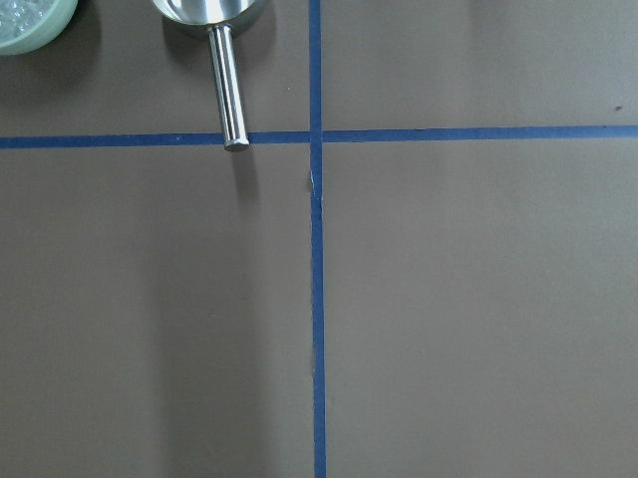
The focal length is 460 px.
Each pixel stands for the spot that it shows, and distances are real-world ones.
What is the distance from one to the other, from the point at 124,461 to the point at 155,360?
9.2cm

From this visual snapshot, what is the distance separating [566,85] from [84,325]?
461 mm

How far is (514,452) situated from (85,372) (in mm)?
375

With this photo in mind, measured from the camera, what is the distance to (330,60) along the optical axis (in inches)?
15.45

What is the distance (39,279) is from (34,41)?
19.4 centimetres

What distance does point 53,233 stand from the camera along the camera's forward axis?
39.7cm

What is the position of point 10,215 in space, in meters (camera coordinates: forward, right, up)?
(0.397, -0.267, 0.019)

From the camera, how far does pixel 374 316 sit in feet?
1.292

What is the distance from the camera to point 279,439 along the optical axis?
395 millimetres

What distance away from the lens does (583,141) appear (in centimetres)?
39.1

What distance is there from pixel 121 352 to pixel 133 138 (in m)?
0.184

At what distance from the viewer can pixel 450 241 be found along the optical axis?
0.392m

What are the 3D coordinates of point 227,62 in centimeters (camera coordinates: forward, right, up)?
(34.5, -6.9, 13.1)

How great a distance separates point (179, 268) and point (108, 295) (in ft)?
0.217

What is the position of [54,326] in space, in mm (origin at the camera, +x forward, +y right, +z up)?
(397, -229, -77)

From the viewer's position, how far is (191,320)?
1.298 feet

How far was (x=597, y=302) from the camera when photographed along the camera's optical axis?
1.284 ft

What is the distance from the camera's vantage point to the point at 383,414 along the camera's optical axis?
39.4 centimetres
